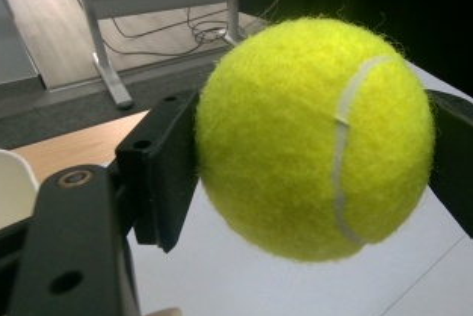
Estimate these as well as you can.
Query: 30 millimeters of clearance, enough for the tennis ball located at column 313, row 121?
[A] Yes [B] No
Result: [B] No
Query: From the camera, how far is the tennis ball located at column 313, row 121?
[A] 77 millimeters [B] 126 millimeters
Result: [A] 77 millimeters
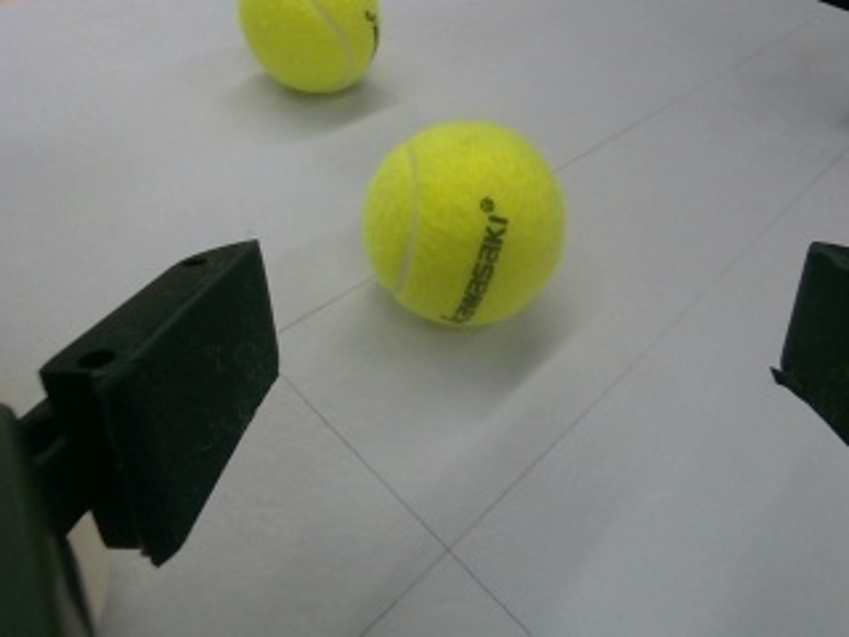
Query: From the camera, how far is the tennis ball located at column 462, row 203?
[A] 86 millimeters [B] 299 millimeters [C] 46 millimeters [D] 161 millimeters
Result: [D] 161 millimeters
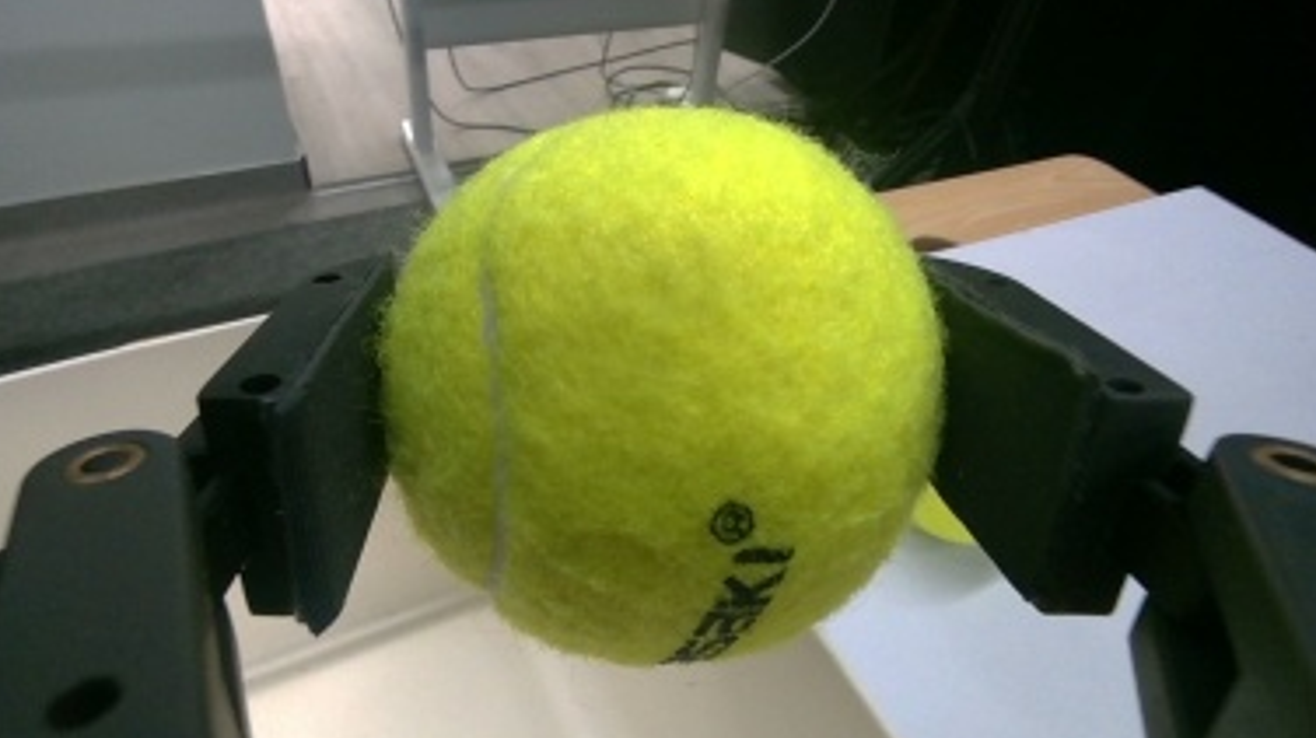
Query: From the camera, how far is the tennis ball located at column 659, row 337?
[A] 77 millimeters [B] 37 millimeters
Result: [A] 77 millimeters
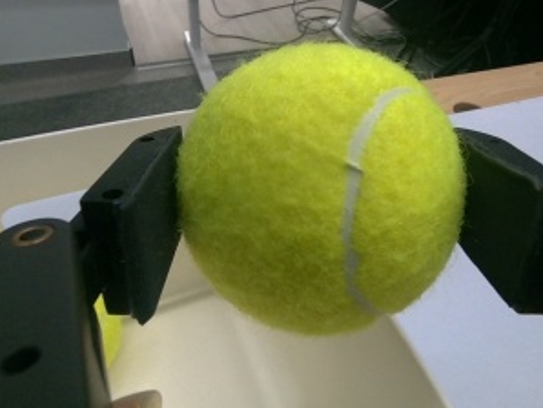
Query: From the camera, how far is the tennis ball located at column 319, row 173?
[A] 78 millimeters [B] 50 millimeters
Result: [A] 78 millimeters
